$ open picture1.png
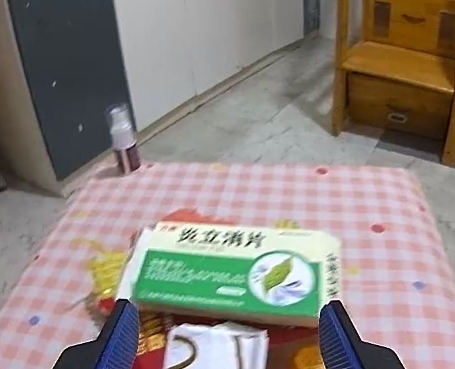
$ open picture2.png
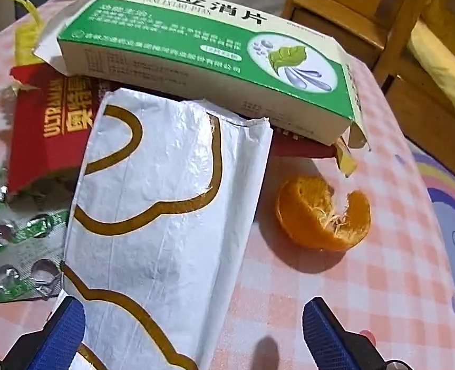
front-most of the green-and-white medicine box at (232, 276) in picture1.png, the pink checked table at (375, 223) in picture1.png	the green-and-white medicine box
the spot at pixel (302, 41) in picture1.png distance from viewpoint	2.5 meters
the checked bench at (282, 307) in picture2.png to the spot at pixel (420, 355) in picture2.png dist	0.1 meters
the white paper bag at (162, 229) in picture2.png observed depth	0.1 meters
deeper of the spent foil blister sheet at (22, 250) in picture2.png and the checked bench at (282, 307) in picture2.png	the checked bench
